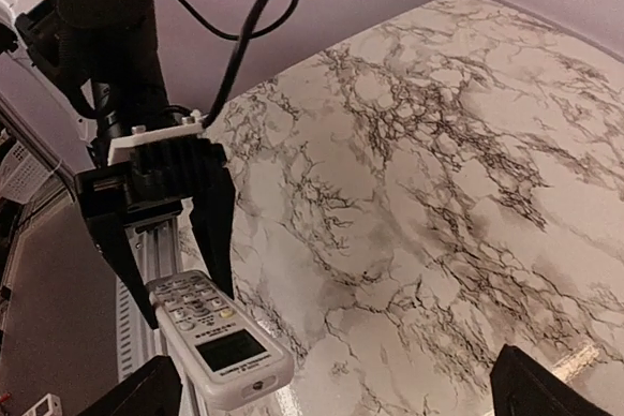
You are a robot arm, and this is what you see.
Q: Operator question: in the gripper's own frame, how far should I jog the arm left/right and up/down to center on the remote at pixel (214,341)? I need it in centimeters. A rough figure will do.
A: Move the gripper 6 cm left and 6 cm down.
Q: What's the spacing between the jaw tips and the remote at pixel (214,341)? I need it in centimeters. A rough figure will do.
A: The gap is 11 cm.
